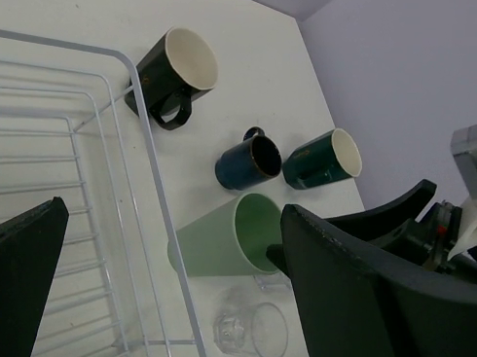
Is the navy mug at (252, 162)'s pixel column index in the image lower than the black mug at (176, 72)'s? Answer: No.
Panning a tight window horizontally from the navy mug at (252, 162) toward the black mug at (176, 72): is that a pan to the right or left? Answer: Left.
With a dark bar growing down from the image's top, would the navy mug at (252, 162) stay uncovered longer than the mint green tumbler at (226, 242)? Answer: No.
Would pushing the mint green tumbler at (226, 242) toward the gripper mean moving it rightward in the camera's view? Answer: No.
